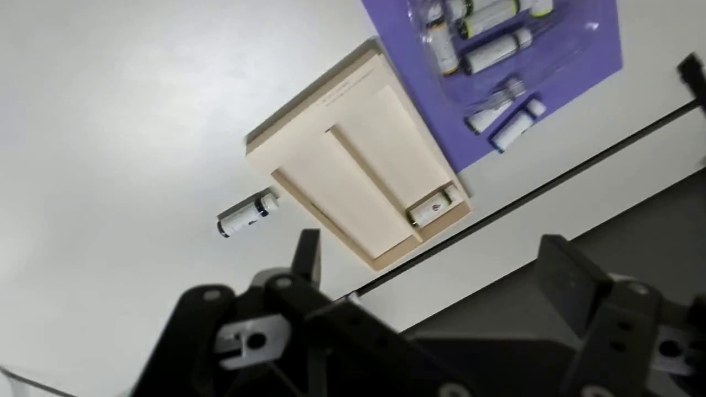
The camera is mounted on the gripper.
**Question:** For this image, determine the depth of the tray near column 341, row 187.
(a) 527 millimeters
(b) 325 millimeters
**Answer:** (a) 527 millimeters

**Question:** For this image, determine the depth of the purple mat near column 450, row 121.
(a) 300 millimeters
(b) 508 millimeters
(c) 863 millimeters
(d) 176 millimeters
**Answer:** (b) 508 millimeters

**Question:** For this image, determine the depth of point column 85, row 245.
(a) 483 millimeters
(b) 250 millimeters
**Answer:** (a) 483 millimeters

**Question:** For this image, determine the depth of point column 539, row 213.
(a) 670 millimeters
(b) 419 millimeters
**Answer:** (a) 670 millimeters

